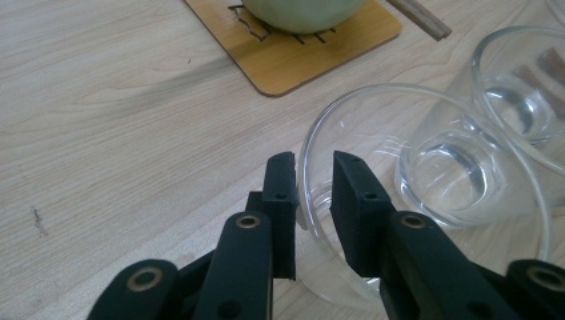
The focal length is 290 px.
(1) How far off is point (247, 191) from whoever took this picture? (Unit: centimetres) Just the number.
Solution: 17
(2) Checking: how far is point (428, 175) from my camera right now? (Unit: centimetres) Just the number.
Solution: 18
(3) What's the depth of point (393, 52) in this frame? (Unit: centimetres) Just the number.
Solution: 23
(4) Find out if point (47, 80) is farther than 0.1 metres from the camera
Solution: yes
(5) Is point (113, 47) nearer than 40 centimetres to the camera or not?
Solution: yes
